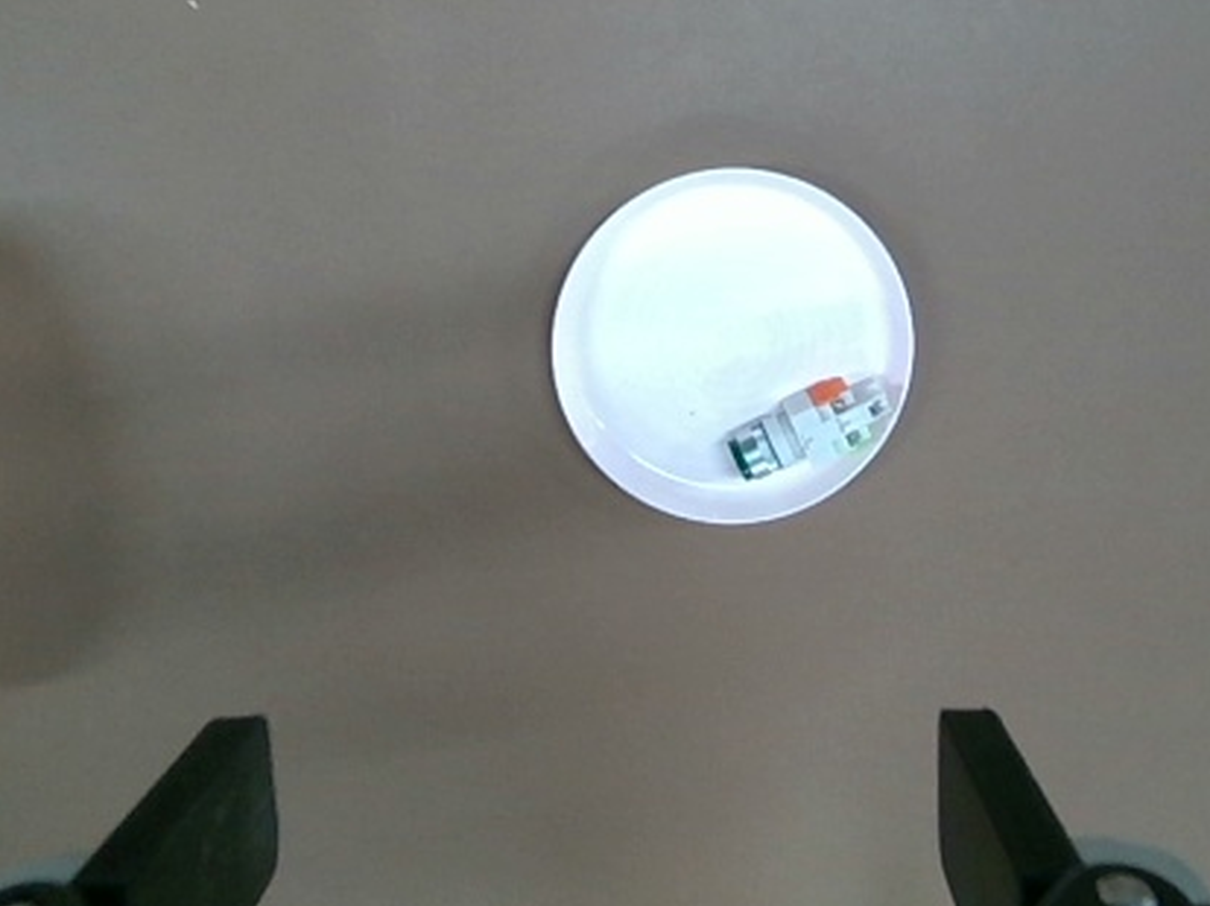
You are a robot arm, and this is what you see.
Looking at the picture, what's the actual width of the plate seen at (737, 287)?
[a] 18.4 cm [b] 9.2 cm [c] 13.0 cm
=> [a] 18.4 cm
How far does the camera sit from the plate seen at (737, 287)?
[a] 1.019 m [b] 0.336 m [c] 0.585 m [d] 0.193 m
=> [c] 0.585 m
